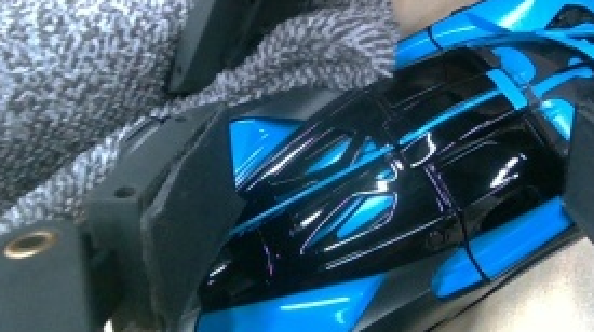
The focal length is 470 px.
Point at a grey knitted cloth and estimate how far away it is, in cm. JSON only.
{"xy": [35, 57], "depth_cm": 10.5}
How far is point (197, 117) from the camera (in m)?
0.083
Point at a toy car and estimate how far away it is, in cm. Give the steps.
Pixel: (400, 173)
Edge pixels: (387, 80), (487, 295)
Apparent size = sqrt((487 - 387)^2 + (295 - 80)^2) = 237 px
Physical size ≈ 4.7 cm
Distance = focal length * physical size / apparent size = 470 * 4.7 / 237 = 9.3 cm
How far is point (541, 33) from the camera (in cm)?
11.6
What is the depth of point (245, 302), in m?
0.082
